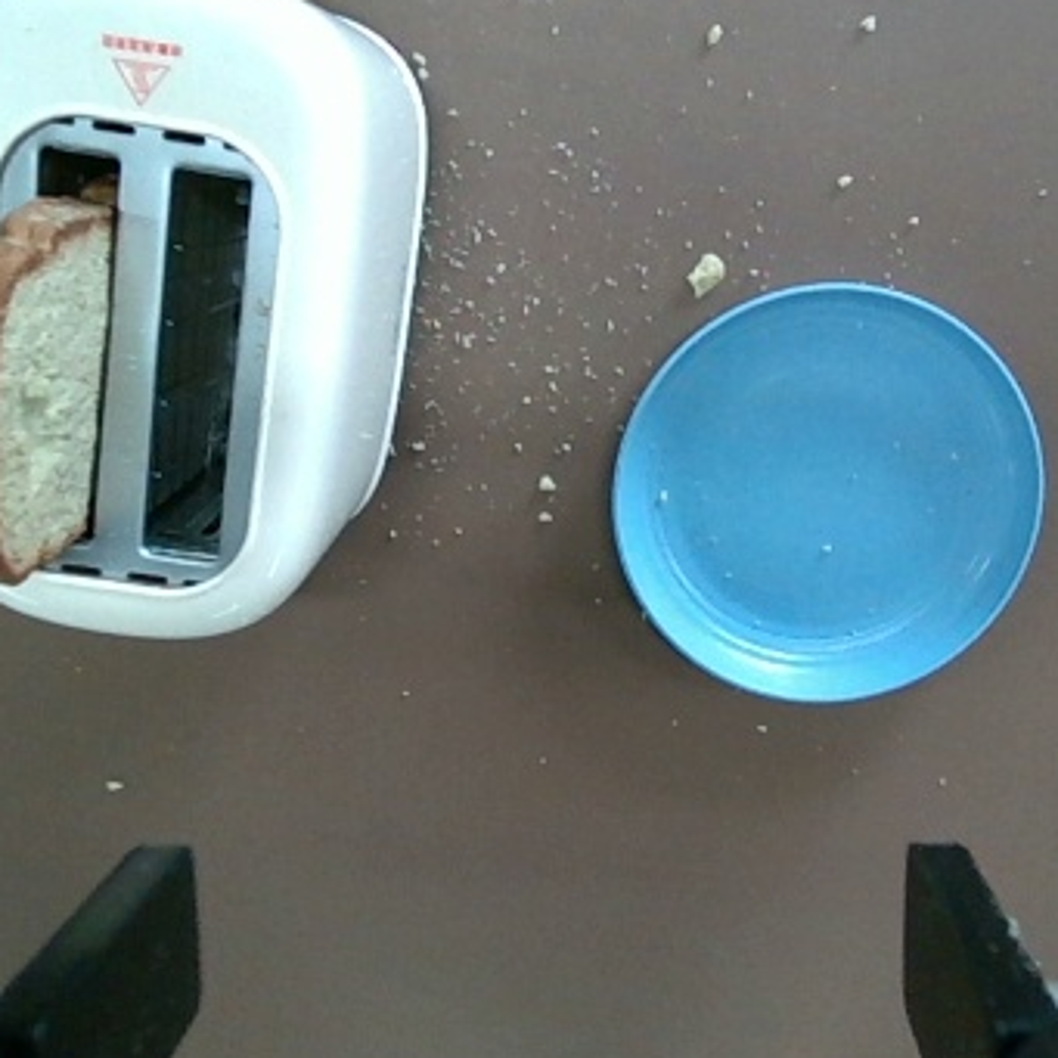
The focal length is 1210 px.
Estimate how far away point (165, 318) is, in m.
0.389
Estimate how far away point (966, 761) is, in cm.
60.4
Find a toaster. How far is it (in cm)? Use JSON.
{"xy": [252, 122], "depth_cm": 36.9}
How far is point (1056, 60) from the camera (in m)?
0.535
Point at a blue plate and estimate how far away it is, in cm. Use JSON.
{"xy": [829, 451], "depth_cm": 56.2}
